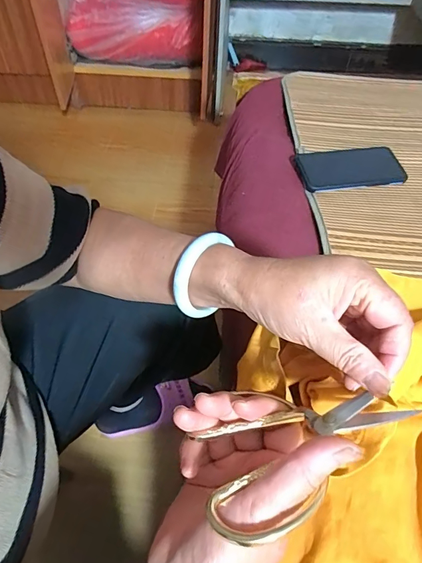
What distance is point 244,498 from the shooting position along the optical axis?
201mm

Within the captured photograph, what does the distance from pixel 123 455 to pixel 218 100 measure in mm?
1337

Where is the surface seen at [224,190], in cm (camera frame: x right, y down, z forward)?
(2.2, -15.6, 64.9)

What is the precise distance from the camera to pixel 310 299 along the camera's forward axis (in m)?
0.249

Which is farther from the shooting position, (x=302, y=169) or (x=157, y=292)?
(x=302, y=169)

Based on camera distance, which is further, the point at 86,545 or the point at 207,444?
the point at 86,545

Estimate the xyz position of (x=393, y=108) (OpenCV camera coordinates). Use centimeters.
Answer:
(34.2, -32.4, 72.0)

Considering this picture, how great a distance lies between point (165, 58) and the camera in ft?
4.759

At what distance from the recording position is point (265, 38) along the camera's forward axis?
1832mm

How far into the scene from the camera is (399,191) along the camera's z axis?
571mm

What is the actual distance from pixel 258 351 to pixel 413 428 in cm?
15.1

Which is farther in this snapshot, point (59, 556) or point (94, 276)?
point (59, 556)

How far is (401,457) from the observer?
32.5 centimetres

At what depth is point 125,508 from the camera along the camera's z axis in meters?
0.677

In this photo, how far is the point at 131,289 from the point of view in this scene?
0.365 metres

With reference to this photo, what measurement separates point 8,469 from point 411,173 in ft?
2.106

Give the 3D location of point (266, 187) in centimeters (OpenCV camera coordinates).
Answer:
(8.5, -14.4, 58.7)

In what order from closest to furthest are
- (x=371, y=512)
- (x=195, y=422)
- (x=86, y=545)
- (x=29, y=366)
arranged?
(x=195, y=422) < (x=371, y=512) < (x=29, y=366) < (x=86, y=545)

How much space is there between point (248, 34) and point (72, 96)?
90.6cm

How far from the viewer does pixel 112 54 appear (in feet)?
4.793

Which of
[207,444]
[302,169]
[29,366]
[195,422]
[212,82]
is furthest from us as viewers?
[212,82]

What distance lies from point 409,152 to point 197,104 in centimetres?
111.3

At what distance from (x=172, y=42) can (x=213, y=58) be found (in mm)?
163
